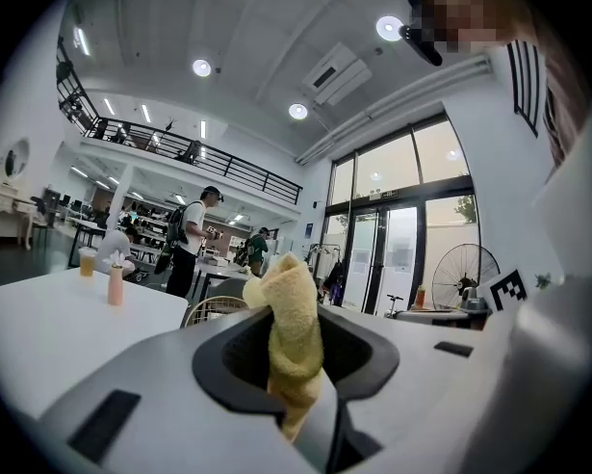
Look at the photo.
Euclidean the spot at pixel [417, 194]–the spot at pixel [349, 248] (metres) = 1.88
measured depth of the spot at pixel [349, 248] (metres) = 3.41
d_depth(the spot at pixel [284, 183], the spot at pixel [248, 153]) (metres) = 0.72
